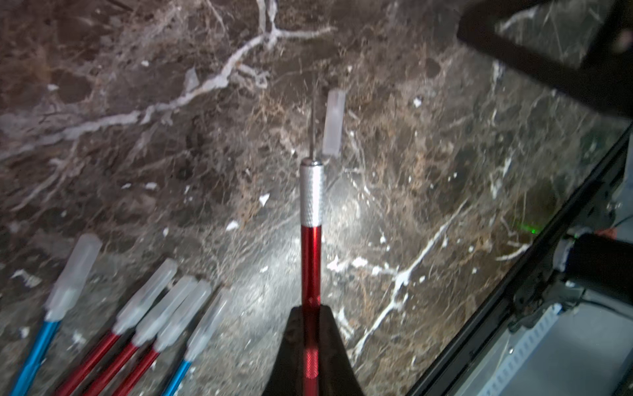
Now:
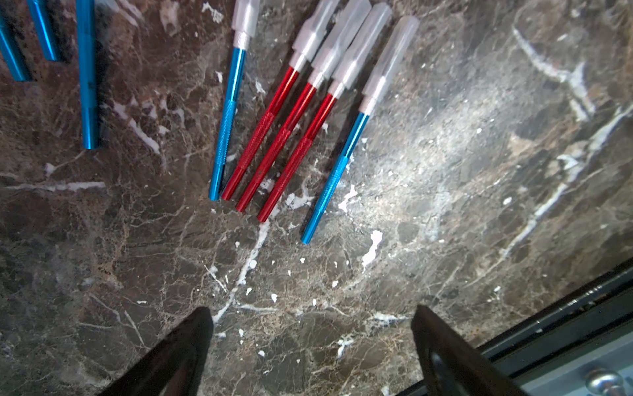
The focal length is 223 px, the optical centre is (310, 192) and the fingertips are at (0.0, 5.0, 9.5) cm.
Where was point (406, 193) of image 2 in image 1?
out of view
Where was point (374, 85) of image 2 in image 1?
[196, 342]
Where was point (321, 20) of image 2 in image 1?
[150, 296]
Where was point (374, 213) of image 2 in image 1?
out of view
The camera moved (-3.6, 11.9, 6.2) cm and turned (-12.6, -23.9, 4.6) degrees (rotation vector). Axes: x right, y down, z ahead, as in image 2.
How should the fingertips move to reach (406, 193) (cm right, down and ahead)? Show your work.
Match in image 1: out of view, so can't triangulate
Estimated depth: about 15.6 cm
Right of the camera = (x - centre x) * depth / focal length = (406 - 310) * 15.6 / 223 = 6.7 cm
Down from the camera = (y - centre y) * depth / focal length = (193 - 192) * 15.6 / 223 = 0.1 cm
From the fingertips = (right, down, depth) - fingertips = (6.7, 0.1, 15.6) - (0.0, 5.0, 9.5) = (6.7, -4.9, 6.1) cm
If I closed now, would that point be between the fingertips? no
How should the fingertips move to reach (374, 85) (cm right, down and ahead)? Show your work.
Match in image 1: (196, 342)
Lens distortion: small, but non-square pixels can throw off triangulation
Estimated depth: about 12.7 cm
Right of the camera: about 3.6 cm
Down from the camera: about -5.7 cm
From the fingertips = (right, down, depth) - fingertips = (3.6, -5.7, 12.7) - (0.0, 5.0, 9.5) = (3.6, -10.7, 3.2) cm
If I closed now, would that point be between the fingertips? no
